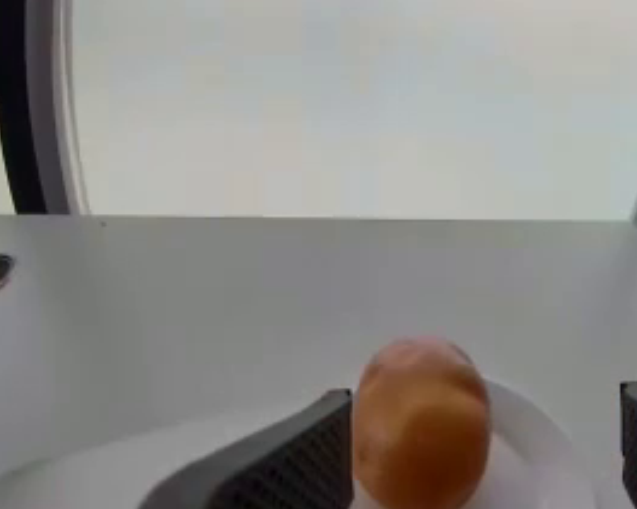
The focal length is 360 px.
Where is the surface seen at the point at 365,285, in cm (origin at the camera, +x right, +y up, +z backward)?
(4.3, -3.0, -35.9)

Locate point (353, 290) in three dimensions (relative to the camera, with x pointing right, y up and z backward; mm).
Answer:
(31, -34, -353)

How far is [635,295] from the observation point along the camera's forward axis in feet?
1.021

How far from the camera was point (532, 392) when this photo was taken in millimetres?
239

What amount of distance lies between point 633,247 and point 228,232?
1.792 feet

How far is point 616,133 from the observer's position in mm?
758

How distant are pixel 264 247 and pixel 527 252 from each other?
1.000ft

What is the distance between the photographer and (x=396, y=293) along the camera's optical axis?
348 millimetres

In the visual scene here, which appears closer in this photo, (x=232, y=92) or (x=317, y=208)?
(x=232, y=92)

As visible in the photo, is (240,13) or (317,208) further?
(317,208)

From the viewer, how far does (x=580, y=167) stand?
817 millimetres

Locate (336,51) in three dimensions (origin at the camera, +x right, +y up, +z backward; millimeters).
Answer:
(10, 377, -655)

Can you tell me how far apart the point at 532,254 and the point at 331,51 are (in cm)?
52.5

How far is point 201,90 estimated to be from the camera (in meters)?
0.686

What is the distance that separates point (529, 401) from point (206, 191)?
2.382 feet

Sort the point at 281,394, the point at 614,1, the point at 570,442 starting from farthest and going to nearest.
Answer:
the point at 614,1 > the point at 281,394 > the point at 570,442

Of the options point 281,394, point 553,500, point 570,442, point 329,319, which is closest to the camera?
point 553,500

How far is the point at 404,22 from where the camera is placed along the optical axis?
2.042 feet

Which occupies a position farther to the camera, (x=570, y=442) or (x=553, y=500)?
(x=570, y=442)

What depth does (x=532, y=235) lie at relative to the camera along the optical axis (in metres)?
0.429

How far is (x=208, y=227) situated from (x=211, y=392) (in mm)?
212

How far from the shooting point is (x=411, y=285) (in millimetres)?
357

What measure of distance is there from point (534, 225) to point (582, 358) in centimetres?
25.4
